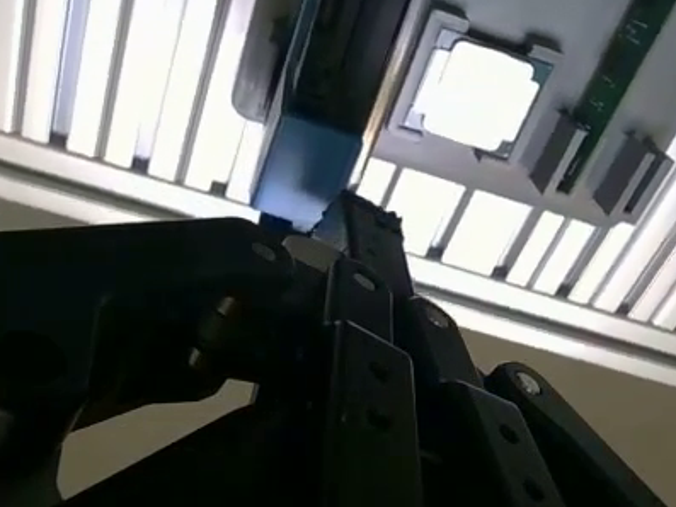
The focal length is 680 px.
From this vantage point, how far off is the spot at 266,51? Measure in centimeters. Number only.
29.7
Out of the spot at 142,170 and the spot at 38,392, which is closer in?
spot at 38,392
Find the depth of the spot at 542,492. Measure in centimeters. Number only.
8.6
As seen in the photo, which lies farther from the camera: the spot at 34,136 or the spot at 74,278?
spot at 34,136
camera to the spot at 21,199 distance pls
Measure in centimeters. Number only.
34.1
